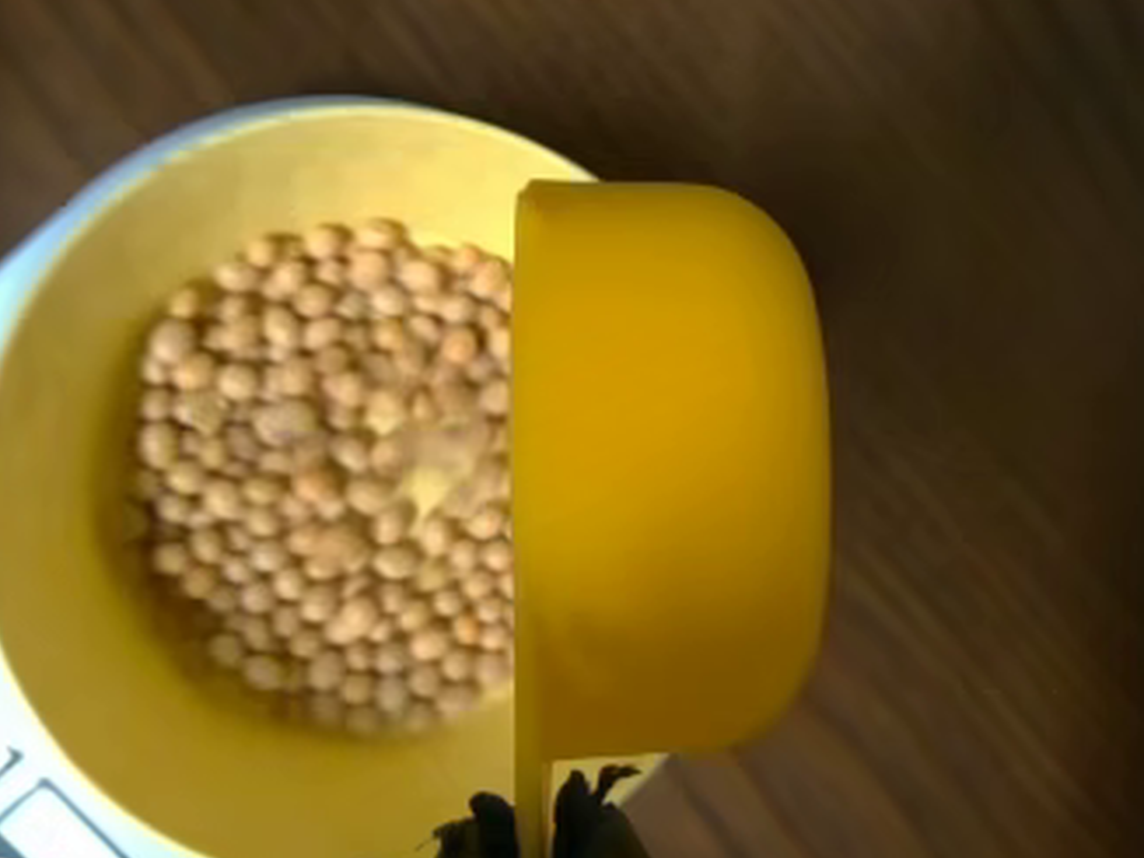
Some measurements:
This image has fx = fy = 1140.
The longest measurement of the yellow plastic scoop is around 54 mm.
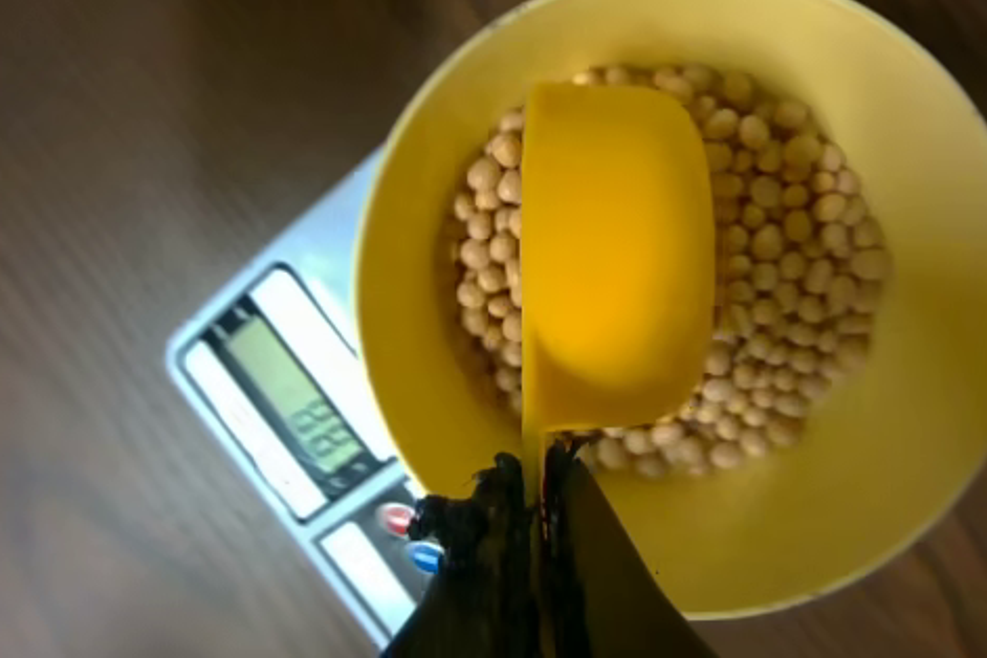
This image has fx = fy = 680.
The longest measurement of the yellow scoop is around 53 mm.
